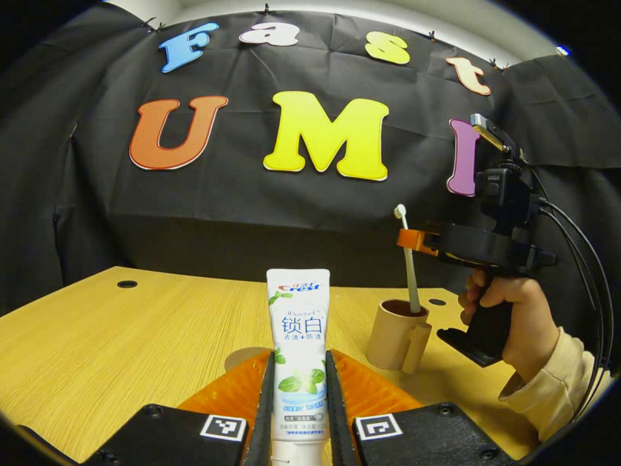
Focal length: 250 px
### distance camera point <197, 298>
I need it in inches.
17.6 in

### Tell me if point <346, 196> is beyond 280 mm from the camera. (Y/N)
Y

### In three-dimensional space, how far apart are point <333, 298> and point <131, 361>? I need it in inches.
17.8 in

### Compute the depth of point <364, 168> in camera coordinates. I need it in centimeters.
65.3 cm

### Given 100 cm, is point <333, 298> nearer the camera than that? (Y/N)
Y

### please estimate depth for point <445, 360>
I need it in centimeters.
29.1 cm

